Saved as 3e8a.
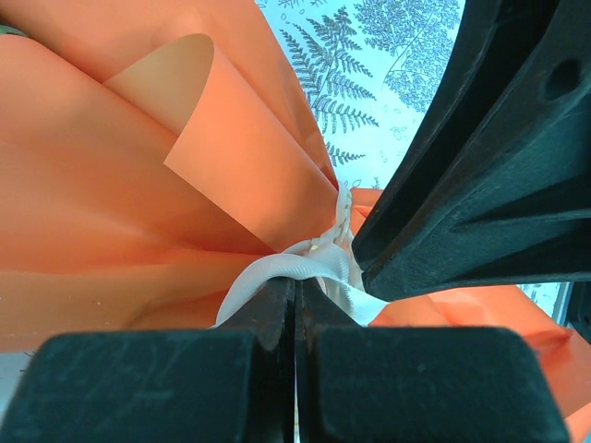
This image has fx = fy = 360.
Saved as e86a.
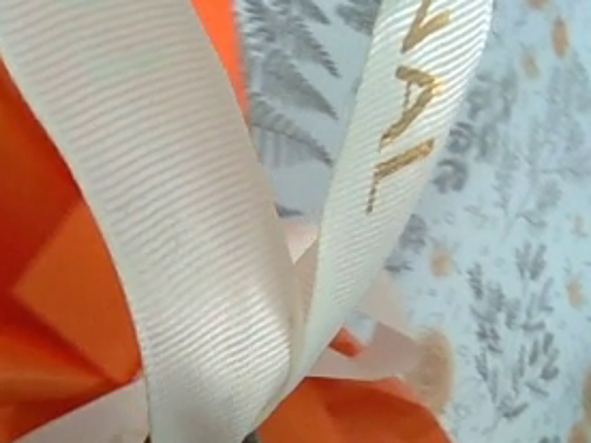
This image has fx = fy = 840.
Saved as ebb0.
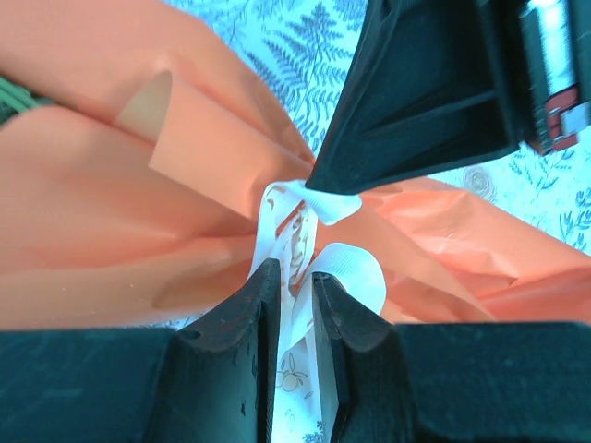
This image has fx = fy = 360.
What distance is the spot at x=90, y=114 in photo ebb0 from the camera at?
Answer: 16.6 centimeters
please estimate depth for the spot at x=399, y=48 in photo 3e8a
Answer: 28.5 centimeters
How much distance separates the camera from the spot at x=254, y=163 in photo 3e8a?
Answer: 12.3 centimeters
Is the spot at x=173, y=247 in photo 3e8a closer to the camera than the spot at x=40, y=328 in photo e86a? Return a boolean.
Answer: true
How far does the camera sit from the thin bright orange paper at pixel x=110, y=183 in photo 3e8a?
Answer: 12.3 centimeters
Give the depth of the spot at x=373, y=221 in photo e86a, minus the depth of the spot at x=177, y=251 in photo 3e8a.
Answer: -4.0 centimeters
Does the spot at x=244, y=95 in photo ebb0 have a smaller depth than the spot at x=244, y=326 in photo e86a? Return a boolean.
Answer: false
